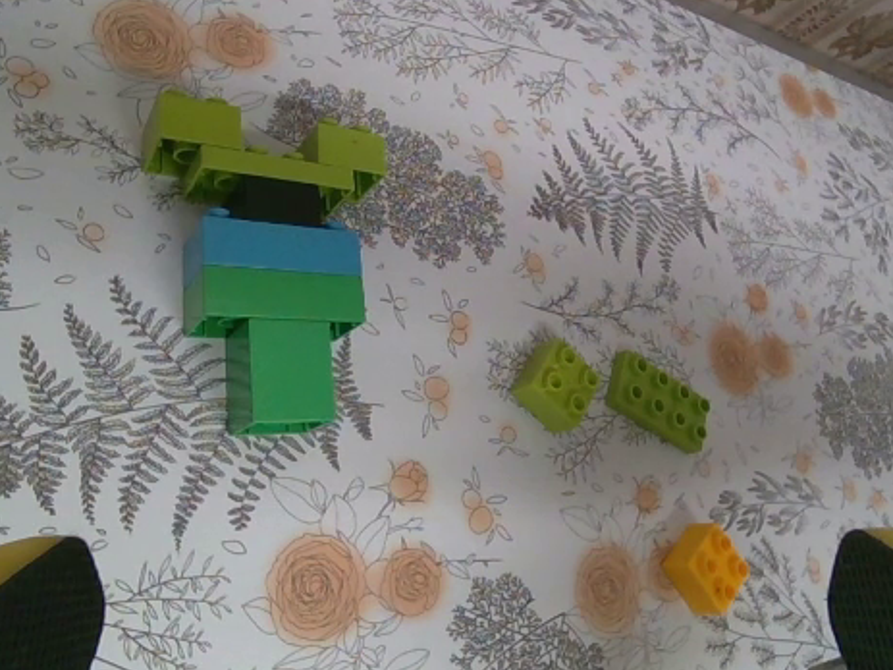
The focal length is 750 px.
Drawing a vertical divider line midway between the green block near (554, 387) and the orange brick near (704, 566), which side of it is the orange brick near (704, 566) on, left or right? right
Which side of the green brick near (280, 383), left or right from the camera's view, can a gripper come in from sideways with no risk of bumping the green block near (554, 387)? left
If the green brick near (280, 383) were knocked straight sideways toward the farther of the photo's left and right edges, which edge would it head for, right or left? right
